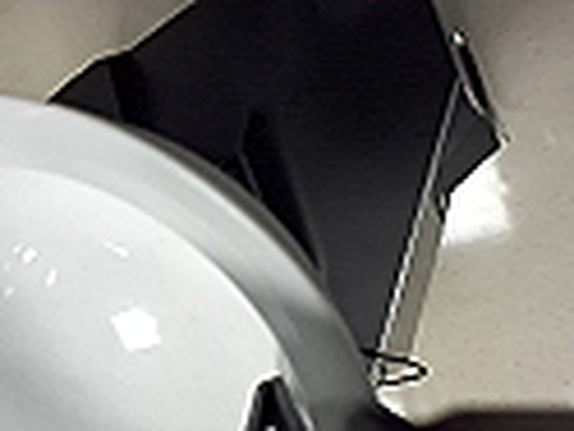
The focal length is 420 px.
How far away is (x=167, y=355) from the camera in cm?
16.9

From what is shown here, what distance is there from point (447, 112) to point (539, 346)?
0.495 metres

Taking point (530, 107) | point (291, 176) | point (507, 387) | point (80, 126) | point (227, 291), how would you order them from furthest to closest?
point (507, 387)
point (530, 107)
point (291, 176)
point (227, 291)
point (80, 126)

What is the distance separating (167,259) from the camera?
159mm

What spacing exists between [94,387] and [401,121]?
355mm

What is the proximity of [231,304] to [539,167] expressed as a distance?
640 mm

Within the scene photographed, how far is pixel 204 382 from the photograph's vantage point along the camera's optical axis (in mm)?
166

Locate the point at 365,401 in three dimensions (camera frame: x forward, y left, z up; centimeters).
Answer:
(11.9, -2.2, -5.2)

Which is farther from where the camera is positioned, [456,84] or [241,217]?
[456,84]

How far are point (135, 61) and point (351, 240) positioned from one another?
1.445 ft

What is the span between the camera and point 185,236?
0.132 meters

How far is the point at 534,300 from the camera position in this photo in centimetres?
68.9

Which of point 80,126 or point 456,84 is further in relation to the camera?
point 456,84

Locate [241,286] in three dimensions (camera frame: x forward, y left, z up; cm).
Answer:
(13.1, 1.5, -2.3)

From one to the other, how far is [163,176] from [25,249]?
0.287 feet

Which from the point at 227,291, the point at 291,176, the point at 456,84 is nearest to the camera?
the point at 227,291

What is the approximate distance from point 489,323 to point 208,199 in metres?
0.719

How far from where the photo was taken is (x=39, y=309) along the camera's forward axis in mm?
168

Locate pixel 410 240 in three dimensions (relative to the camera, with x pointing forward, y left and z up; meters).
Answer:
(0.423, -0.121, -0.025)

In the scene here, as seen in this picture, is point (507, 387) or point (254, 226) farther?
point (507, 387)

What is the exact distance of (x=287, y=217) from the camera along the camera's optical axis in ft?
1.541

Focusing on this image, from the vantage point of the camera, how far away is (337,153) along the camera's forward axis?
448 millimetres

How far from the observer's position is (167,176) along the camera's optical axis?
11.9 centimetres
